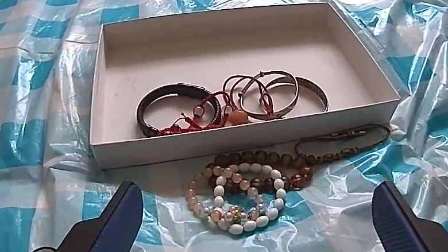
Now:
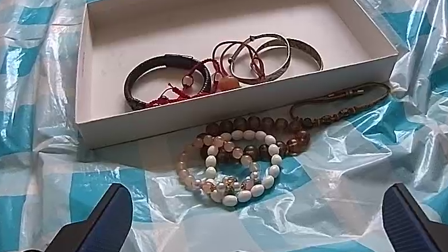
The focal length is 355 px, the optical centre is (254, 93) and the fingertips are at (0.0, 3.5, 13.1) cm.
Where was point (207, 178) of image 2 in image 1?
[214, 207]
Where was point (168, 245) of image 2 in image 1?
out of view
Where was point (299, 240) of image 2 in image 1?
out of view
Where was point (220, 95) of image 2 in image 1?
[230, 128]
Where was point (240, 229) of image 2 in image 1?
out of view
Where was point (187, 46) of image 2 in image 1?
[199, 77]
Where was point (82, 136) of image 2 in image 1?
[94, 156]
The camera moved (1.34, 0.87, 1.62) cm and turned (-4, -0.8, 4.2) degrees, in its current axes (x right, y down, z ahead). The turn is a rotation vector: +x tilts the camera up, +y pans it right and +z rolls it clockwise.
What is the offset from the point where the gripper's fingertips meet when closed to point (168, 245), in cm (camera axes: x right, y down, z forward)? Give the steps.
Same point in image 1: out of view, so can't triangulate
Depth by eye: about 18.7 cm
Right of the camera: about -5.0 cm
Down from the camera: about 8.8 cm
Offset = (right, down, depth) - fingertips = (-5.0, 8.8, 18.7) - (0.0, 3.5, 13.1) = (-5.0, 5.3, 5.6) cm
If I closed now, would that point be between the fingertips? no
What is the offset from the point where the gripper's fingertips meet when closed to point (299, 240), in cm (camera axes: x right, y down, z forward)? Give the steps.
Same point in image 1: out of view, so can't triangulate
Depth by eye: about 19.5 cm
Right of the camera: about 2.6 cm
Down from the camera: about 8.7 cm
Offset = (right, down, depth) - fingertips = (2.6, 8.7, 19.5) - (0.0, 3.5, 13.1) = (2.6, 5.2, 6.4) cm
If I closed now, would that point be between the fingertips? no
